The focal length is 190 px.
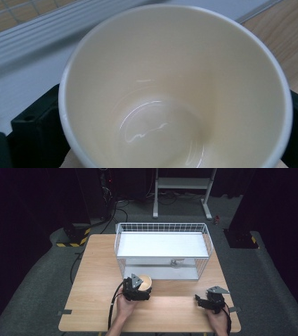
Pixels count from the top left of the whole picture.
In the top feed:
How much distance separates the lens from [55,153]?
0.237 ft

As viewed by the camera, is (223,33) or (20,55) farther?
(20,55)

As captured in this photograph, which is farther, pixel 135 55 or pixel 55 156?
pixel 135 55

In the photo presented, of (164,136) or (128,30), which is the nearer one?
(128,30)

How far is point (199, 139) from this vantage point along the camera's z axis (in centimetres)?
11.4

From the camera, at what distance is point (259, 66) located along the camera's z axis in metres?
0.080

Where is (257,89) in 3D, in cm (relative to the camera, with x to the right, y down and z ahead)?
(4.5, 0.2, 8.1)

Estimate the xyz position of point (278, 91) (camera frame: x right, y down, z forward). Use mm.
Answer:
(47, 3, 72)

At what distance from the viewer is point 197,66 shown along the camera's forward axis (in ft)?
0.342

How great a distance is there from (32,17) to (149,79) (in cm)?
22.8

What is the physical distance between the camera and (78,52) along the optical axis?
0.076 m

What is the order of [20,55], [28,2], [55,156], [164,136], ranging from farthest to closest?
1. [28,2]
2. [20,55]
3. [164,136]
4. [55,156]

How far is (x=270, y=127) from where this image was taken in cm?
7.0

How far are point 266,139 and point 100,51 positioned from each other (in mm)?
73

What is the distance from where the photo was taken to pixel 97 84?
0.091 m

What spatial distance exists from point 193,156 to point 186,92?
0.037 metres

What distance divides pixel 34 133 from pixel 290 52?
0.807ft

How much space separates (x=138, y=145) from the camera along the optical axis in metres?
0.114

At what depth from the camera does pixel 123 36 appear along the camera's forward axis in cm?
9.0

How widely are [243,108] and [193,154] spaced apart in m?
0.040

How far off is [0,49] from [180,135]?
0.211m

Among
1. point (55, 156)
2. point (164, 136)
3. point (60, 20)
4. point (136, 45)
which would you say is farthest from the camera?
point (60, 20)

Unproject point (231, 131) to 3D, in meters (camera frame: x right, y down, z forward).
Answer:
(0.038, 0.022, 0.091)
